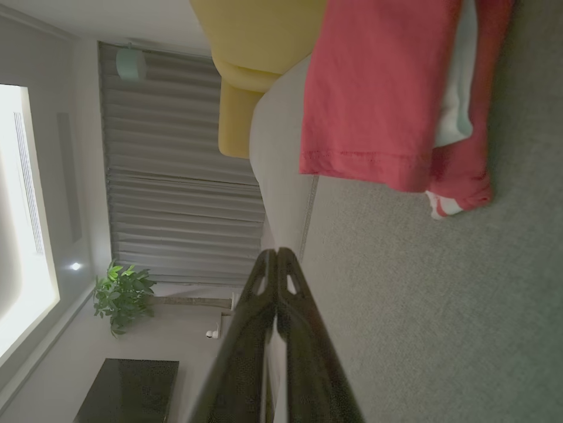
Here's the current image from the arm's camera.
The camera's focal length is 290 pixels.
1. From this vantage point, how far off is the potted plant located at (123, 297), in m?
3.122 metres
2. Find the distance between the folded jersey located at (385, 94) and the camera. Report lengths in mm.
158 millimetres
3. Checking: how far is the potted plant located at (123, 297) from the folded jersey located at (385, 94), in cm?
363.4 centimetres
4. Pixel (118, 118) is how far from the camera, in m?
3.396 metres
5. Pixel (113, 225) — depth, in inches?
148.8 inches
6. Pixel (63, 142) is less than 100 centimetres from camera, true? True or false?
False
